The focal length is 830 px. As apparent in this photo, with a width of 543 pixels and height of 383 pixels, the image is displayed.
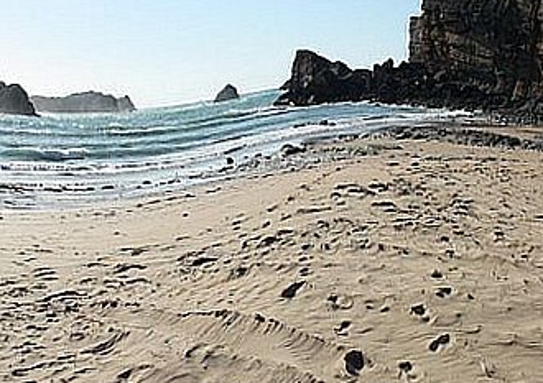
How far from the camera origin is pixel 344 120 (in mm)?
20776

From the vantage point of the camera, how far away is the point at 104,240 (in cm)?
611

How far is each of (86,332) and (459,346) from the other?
1.67m

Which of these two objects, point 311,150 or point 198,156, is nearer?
point 311,150

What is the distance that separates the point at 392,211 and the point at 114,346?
2.63m

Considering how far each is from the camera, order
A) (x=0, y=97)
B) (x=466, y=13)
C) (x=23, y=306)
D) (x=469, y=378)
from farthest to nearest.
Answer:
(x=0, y=97)
(x=466, y=13)
(x=23, y=306)
(x=469, y=378)

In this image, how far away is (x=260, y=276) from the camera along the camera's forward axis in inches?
172

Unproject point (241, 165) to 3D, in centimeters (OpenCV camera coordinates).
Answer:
(-42, -36, 1126)

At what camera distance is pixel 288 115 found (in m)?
26.6

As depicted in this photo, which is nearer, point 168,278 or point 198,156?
point 168,278

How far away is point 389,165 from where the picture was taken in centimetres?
832

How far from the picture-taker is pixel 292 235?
5159mm

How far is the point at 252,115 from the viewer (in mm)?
28550

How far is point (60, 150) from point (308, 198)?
11.2m

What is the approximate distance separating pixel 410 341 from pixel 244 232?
248cm

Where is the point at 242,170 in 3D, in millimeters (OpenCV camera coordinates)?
(-365, -271, 10445)

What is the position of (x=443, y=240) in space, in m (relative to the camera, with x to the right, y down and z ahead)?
(0.98, 0.28, 4.76)

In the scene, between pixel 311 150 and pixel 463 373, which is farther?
pixel 311 150

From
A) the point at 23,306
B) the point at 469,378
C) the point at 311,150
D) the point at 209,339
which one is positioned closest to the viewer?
the point at 469,378

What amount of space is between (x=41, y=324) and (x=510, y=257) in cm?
240

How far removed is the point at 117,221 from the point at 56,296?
107 inches

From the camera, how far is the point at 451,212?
559 centimetres

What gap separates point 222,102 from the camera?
2211 inches
